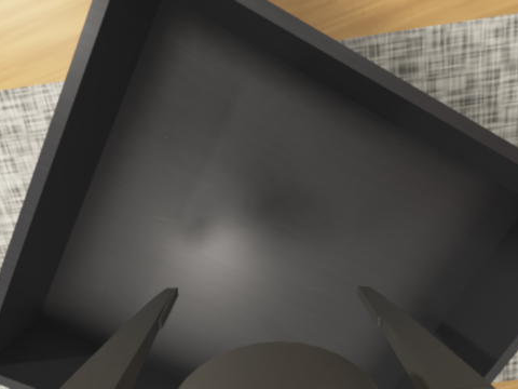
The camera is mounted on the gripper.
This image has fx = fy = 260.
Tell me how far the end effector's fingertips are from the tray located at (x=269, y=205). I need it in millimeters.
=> I'd put it at 56 mm.
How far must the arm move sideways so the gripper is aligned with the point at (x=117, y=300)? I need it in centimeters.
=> For the point at (x=117, y=300): 10.9 cm left.
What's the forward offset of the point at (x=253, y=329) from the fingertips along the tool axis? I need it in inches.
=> It's 1.5 in.
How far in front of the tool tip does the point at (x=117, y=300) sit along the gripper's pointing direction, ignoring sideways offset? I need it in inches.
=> Still 1.5 in.
